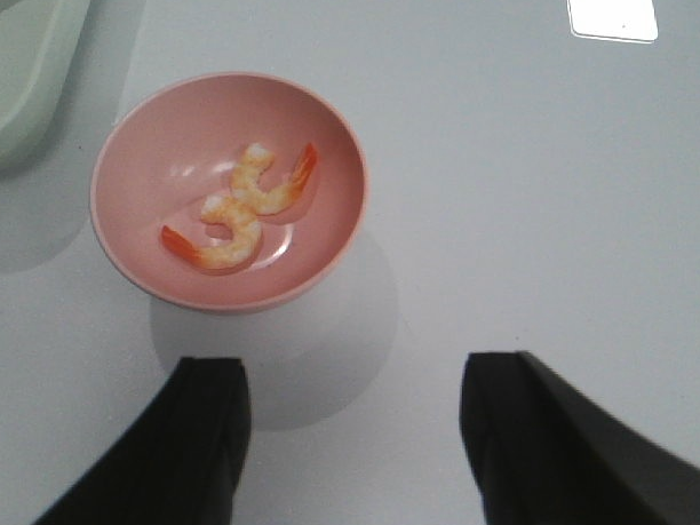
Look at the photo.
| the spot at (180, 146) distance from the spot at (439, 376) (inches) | 7.5 |
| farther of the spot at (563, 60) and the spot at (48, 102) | spot at (563, 60) |
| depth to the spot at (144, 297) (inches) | 12.3 |
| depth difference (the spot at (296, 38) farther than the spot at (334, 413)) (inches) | 3.7 |
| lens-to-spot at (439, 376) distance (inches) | 12.1 |
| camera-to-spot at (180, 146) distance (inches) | 12.3 |
